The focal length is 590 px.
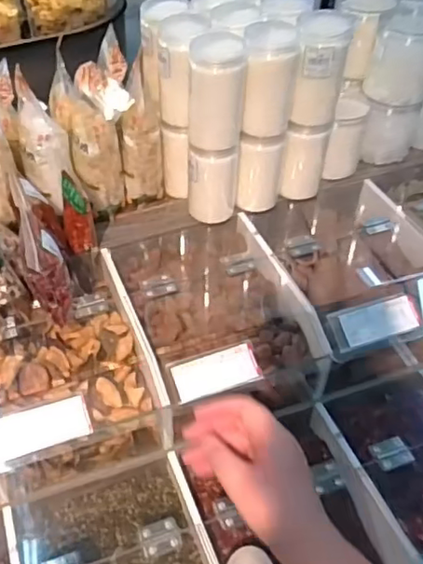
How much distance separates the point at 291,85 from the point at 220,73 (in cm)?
10.3

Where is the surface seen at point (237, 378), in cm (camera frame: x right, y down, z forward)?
(2.6, 10.6, 66.7)

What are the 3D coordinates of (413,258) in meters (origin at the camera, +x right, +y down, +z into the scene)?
(0.260, -0.032, 0.818)

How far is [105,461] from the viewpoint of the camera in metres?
0.67

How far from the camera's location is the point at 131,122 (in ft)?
2.37

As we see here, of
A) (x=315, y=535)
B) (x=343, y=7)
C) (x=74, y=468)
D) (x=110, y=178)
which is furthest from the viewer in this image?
(x=343, y=7)

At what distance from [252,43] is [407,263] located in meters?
0.35

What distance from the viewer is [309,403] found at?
0.77 m

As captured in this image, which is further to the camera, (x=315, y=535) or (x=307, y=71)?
(x=307, y=71)

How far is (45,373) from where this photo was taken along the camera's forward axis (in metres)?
0.66

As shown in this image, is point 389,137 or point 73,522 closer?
point 73,522

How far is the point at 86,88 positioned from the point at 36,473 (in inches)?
18.25

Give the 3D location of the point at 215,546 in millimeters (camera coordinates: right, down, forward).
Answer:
(2, 296, 677)

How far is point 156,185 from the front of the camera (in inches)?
31.72

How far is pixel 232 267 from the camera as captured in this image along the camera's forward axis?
2.453ft

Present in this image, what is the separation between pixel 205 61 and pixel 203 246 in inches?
10.46

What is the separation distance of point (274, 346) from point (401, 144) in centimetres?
38.9

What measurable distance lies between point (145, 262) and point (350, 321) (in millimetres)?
268

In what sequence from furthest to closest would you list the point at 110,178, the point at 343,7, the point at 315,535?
the point at 343,7 > the point at 110,178 > the point at 315,535

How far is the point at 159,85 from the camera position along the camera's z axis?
72.4 cm

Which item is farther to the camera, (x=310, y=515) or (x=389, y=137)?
(x=389, y=137)

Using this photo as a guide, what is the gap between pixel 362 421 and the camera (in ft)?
2.57

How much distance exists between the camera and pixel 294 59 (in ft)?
2.24
